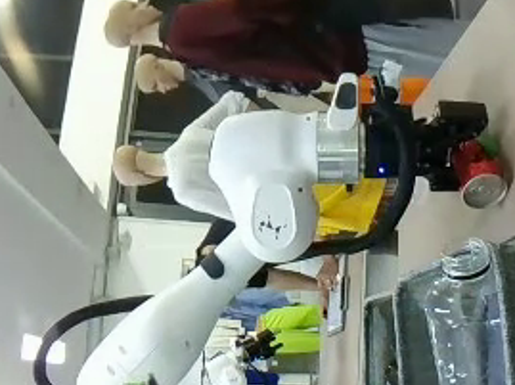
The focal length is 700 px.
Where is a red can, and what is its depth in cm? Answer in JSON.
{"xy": [481, 175], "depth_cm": 76.9}
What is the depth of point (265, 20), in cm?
220.3
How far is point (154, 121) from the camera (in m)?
5.553
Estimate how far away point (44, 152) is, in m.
4.218
